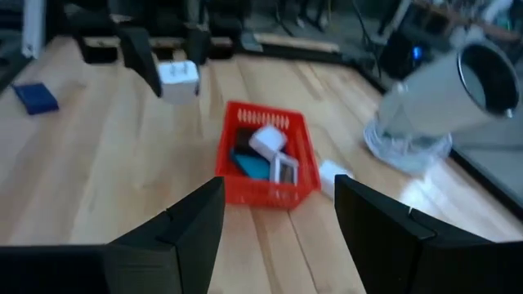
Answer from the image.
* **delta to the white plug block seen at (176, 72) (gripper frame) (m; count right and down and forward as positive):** -0.095, -0.030, 0.181
